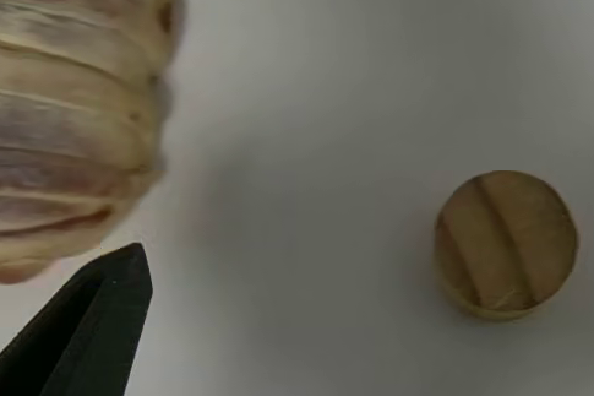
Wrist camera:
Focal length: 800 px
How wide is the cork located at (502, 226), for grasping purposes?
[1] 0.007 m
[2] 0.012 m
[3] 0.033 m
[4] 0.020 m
3

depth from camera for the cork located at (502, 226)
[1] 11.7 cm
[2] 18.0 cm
2

